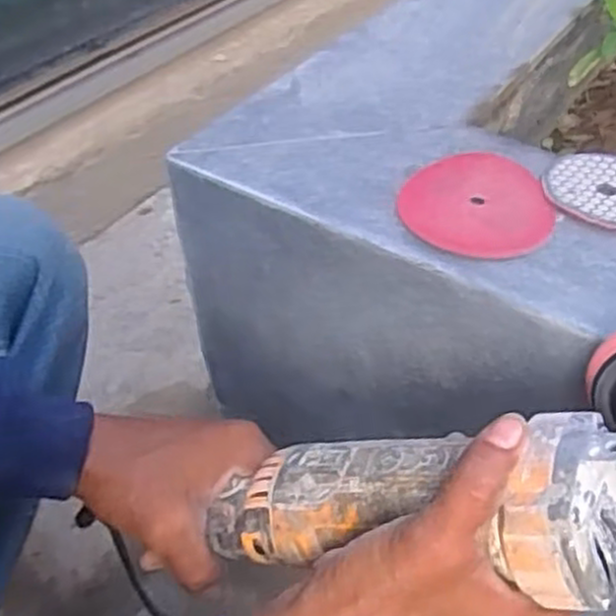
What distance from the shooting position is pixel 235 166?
50.8 centimetres

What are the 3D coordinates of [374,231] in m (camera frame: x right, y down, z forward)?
(0.042, -0.047, 0.454)

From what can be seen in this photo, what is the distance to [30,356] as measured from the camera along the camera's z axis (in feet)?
1.623

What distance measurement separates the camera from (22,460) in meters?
0.427

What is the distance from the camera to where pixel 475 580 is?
1.096 feet

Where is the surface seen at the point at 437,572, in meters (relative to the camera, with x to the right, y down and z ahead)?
(0.056, 0.109, 0.324)

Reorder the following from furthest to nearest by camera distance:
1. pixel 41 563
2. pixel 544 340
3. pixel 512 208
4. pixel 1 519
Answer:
pixel 41 563 → pixel 1 519 → pixel 512 208 → pixel 544 340

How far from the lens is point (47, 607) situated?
2.424 feet

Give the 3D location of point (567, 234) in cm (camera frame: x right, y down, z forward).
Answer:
(15.8, -4.5, 44.2)

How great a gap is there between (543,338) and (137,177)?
2.615 ft

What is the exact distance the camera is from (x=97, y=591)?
0.747m

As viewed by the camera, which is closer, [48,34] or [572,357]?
[572,357]

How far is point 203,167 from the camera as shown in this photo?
1.686 feet

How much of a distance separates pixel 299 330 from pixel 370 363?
0.057 metres

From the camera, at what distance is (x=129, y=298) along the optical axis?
1005 millimetres

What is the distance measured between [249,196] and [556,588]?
0.288 m

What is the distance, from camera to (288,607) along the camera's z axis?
1.143 ft

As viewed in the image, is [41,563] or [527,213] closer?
[527,213]

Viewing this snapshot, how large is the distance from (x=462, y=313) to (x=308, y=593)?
0.171 metres

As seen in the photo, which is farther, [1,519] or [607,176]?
[1,519]

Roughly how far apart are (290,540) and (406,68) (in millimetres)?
371

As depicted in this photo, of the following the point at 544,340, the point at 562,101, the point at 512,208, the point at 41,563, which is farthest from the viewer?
the point at 41,563

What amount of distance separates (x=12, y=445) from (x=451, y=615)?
0.233 meters
